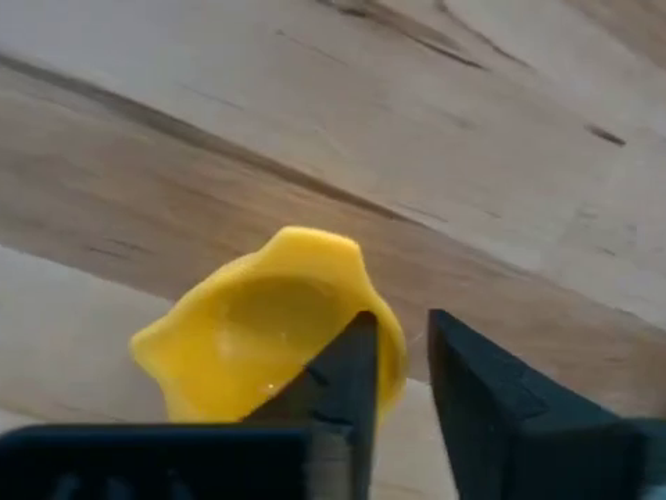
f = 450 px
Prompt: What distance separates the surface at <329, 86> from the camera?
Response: ~100 mm

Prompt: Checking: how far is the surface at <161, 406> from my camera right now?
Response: ~139 mm

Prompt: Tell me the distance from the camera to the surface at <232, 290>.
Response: ~96 mm

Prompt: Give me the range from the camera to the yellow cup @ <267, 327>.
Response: ~103 mm

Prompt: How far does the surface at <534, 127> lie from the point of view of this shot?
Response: ~105 mm

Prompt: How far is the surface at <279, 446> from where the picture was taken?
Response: ~34 mm

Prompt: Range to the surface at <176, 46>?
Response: ~96 mm

